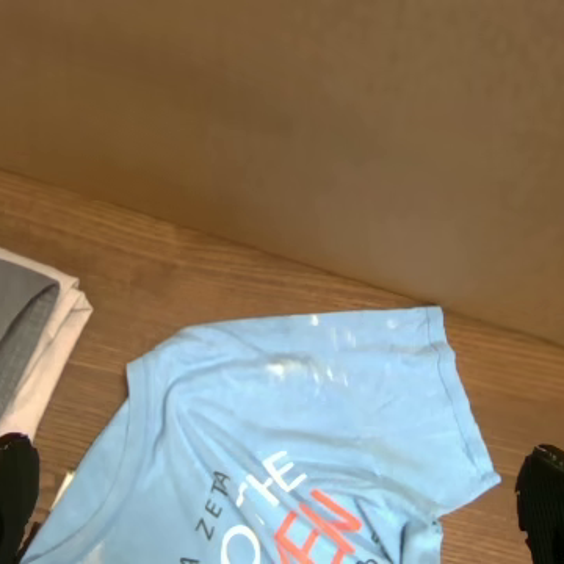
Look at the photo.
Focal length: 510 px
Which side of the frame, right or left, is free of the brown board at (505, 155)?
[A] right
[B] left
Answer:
B
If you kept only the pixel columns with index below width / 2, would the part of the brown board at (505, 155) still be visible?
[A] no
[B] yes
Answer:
A
